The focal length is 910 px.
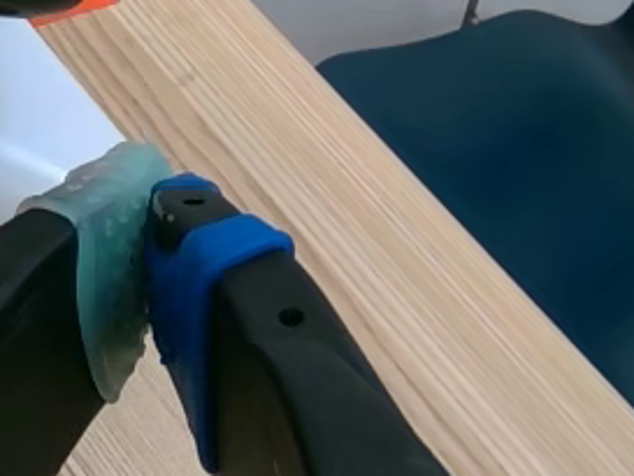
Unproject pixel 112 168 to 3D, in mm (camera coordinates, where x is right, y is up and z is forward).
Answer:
(-28, 10, 122)

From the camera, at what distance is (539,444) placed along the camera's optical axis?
35.5 cm

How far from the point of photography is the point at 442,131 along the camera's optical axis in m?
0.925

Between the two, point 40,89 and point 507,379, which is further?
point 507,379

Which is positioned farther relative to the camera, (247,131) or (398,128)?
(398,128)

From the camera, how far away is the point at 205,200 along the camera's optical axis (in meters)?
0.117

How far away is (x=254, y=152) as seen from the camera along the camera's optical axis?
37.7 centimetres

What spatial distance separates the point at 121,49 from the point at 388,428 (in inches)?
12.95

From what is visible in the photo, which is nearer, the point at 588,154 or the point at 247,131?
the point at 247,131

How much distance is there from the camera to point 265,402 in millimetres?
84

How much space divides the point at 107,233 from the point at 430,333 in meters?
0.262

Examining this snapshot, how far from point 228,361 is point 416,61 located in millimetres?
904

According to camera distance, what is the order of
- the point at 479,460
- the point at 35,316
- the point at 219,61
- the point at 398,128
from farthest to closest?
the point at 398,128 > the point at 219,61 > the point at 479,460 > the point at 35,316

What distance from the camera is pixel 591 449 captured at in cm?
36.5

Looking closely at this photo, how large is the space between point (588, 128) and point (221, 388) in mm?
992

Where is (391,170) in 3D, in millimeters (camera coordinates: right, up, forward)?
(32, 30, 408)

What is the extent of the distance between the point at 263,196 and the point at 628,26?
2.811 ft

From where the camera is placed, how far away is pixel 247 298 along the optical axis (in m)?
0.095

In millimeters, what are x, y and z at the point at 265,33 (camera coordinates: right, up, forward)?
(-25, 97, 426)

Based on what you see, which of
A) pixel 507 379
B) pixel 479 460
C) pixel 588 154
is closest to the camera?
pixel 479 460

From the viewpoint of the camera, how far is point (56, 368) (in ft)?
0.339

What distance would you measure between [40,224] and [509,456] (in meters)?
0.275

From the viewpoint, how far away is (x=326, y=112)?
0.411m
